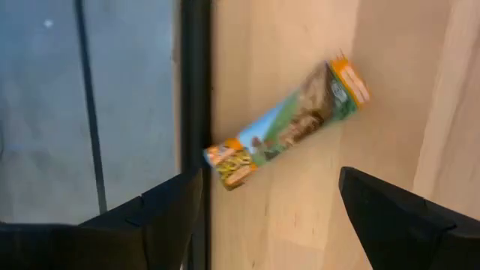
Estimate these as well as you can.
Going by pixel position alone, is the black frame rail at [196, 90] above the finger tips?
Yes.

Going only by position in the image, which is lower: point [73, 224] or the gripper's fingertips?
In the image, point [73, 224] appears lower than the gripper's fingertips.

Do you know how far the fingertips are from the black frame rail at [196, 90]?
Estimated at 10.4 cm.

